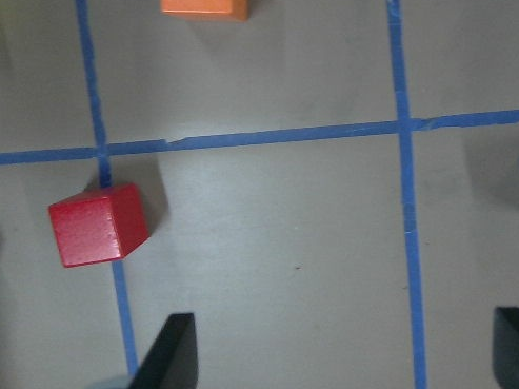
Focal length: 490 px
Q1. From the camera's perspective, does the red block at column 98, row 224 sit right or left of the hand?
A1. Left

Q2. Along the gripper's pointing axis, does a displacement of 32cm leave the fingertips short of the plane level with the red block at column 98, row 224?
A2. No

